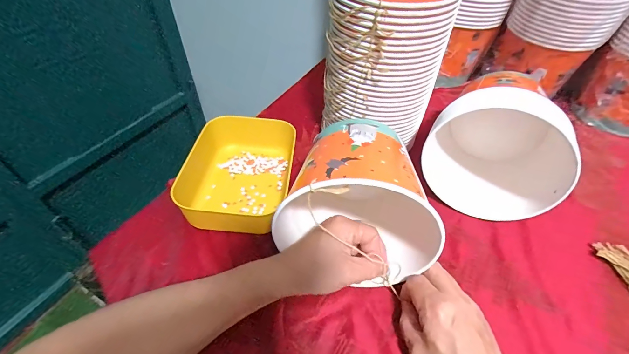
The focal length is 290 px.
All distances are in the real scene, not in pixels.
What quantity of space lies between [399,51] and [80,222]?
438 millimetres

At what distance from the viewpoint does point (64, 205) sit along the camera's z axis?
31.2 centimetres

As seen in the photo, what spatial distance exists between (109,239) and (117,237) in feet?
0.039

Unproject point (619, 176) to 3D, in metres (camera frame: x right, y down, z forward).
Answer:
(0.505, -0.001, 0.485)

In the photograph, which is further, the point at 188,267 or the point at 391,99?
the point at 391,99

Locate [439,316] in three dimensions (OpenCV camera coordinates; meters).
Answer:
(0.111, 0.124, 0.261)

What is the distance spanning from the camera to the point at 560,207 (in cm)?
43.8

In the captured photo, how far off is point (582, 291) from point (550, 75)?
41.5 centimetres

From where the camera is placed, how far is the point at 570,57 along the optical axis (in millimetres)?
529

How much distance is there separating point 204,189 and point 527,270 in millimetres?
443

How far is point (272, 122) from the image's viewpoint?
0.460 m

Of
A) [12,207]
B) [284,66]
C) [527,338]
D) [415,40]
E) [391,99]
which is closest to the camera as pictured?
[12,207]

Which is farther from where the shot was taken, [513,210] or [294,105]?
[294,105]

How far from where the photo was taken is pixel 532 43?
0.540 metres

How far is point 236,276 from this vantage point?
0.292 metres

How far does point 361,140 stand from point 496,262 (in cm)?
24.4

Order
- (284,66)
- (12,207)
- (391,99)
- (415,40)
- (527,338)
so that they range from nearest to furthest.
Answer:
(12,207)
(527,338)
(415,40)
(391,99)
(284,66)

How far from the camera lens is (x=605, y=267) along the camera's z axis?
36.9 cm

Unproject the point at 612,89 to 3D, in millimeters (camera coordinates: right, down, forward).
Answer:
(539, -158, 529)

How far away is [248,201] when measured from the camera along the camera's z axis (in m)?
0.422

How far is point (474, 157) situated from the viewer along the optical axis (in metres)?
0.498

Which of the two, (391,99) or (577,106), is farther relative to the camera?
(577,106)

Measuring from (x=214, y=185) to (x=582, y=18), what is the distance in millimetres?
648
